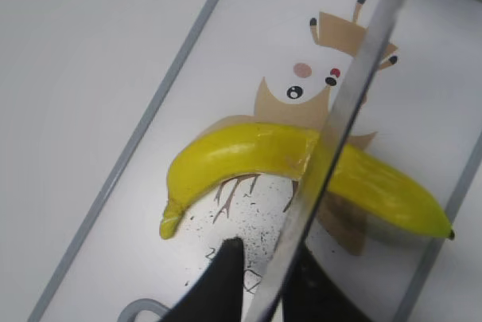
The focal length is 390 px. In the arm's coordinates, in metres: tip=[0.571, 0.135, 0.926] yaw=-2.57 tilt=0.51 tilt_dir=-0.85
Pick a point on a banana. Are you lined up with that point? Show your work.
Banana: at (239, 158)
Spot straight below the gripper: (279, 244)
Error right in the picture ≈ -0.024 m
Error up in the picture ≈ 0.055 m
Picture right, in the arm's axes = (cos(yaw), sin(yaw)) = (cos(-2.57), sin(-2.57)) = (-0.841, -0.541)
Picture up, in the arm's axes = (-sin(yaw), cos(yaw)) = (0.541, -0.841)
Move = error right · picture right + error up · picture up = -0.024 · (-0.841, -0.541) + 0.055 · (0.541, -0.841) = (0.050, -0.033) m
New position = tip + move = (0.571, 0.135) + (0.050, -0.033) = (0.621, 0.102) m
Length of the move = √(0.050² + (-0.033)²) = 0.060 m
Lined up (within 0.02 m)? 0.060 ≥ 0.02, so no
